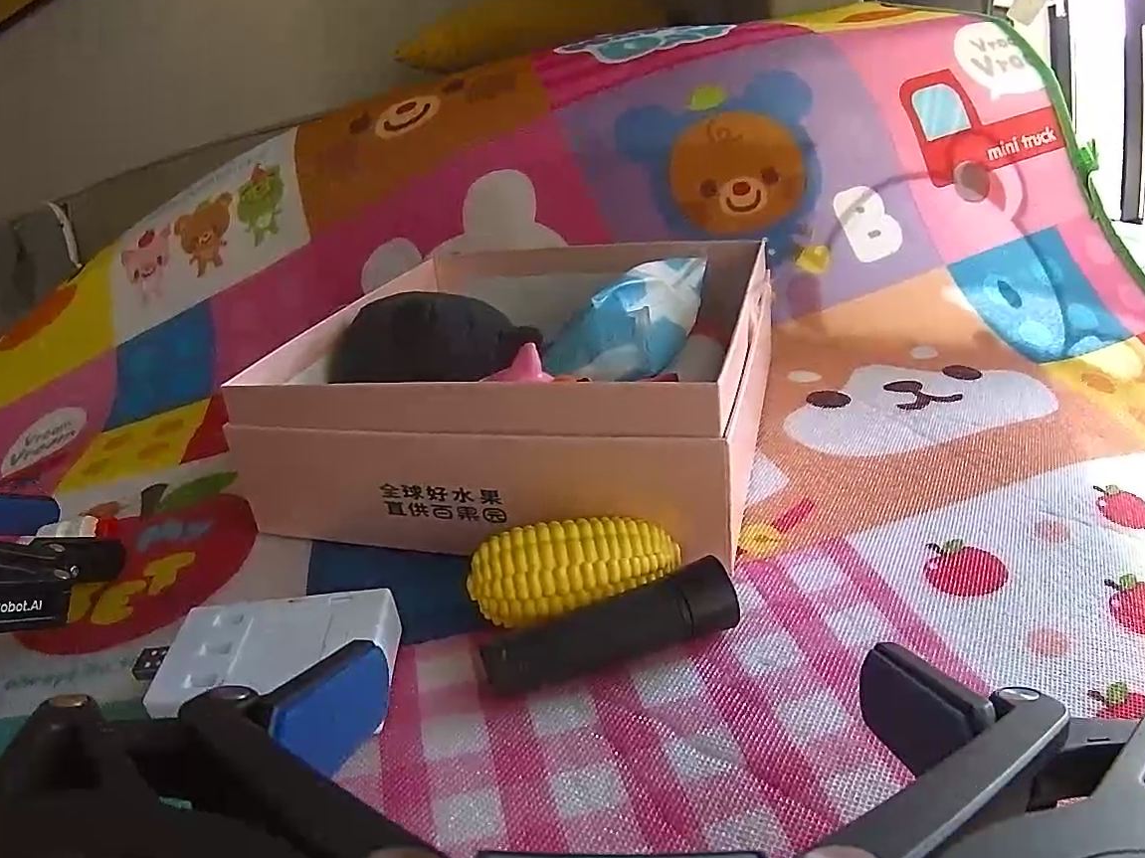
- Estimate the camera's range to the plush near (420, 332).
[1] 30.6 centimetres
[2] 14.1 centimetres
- 1
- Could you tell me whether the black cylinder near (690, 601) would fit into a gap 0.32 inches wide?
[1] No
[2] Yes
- 1
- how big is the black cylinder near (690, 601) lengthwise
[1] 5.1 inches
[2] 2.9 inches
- 2
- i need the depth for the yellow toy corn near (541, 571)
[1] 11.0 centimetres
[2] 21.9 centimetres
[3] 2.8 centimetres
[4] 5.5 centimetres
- 2
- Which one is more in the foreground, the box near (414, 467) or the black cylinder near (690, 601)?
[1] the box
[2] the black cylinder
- 2
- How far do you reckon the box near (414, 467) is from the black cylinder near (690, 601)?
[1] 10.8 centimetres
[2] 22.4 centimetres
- 1
